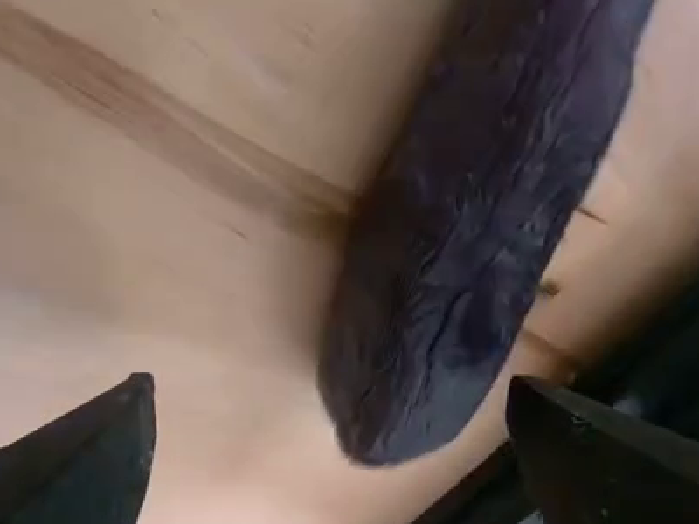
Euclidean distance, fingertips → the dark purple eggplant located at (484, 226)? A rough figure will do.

42 mm

